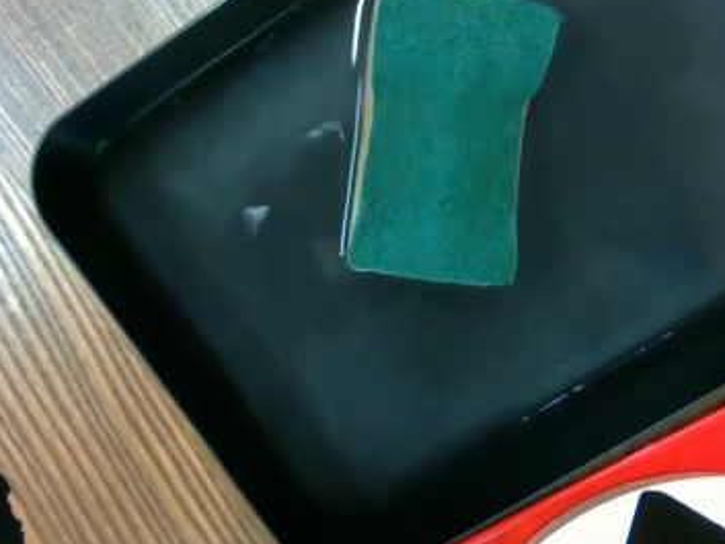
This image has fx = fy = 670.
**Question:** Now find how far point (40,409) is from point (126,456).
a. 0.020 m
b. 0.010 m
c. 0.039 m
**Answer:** c.

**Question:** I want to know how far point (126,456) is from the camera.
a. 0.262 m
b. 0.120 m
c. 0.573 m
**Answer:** a.

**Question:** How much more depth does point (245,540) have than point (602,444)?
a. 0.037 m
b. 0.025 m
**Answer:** a.

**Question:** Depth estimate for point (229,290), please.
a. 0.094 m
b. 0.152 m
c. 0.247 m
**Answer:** c.

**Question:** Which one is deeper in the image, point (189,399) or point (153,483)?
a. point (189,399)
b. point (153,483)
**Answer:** b.

